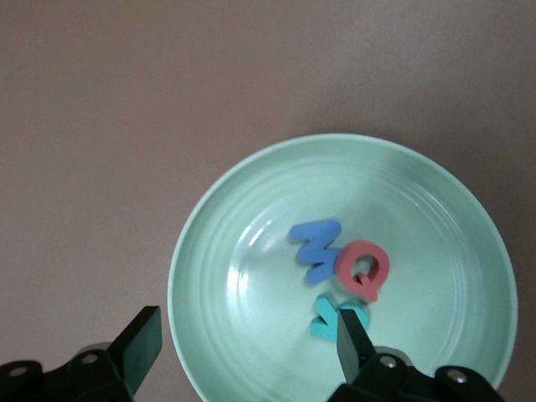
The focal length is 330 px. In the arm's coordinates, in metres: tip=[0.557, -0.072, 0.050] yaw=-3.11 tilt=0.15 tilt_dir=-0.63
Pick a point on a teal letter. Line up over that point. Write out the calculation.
Teal letter: at (328, 318)
Going straight down, the gripper lands at: (264, 299)
Gap right in the picture ≈ 0.042 m
Gap up in the picture ≈ -0.010 m
Picture right, in the arm's axes = (cos(yaw), sin(yaw)) = (cos(-3.11), sin(-3.11)) = (-1.000, -0.032)
Picture up, in the arm's axes = (-sin(yaw), cos(yaw)) = (0.032, -1.000)
Move = gap right * picture right + gap up * picture up = 0.042 * (-1.000, -0.032) + (-0.010) * (0.032, -1.000) = (-0.042, 0.009) m
Target = tip + move = (0.557, -0.072) + (-0.042, 0.009) = (0.515, -0.063) m
Distance to move = sqrt((-0.042)^2 + 0.009^2) = 0.043 m
Already lined up (within 0.02 m)? 0.043 >= 0.02, so no
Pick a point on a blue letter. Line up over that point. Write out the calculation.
Blue letter: at (316, 248)
Going straight down, the gripper lands at: (264, 299)
Gap right in the picture ≈ 0.035 m
Gap up in the picture ≈ 0.034 m
Picture right, in the arm's axes = (cos(yaw), sin(yaw)) = (cos(-3.11), sin(-3.11)) = (-1.000, -0.032)
Picture up, in the arm's axes = (-sin(yaw), cos(yaw)) = (0.032, -1.000)
Move = gap right * picture right + gap up * picture up = 0.035 * (-1.000, -0.032) + 0.034 * (0.032, -1.000) = (-0.034, -0.035) m
Target = tip + move = (0.557, -0.072) + (-0.034, -0.035) = (0.523, -0.107) m
Distance to move = sqrt((-0.034)^2 + (-0.035)^2) = 0.049 m
Already lined up (within 0.02 m)? 0.049 >= 0.02, so no
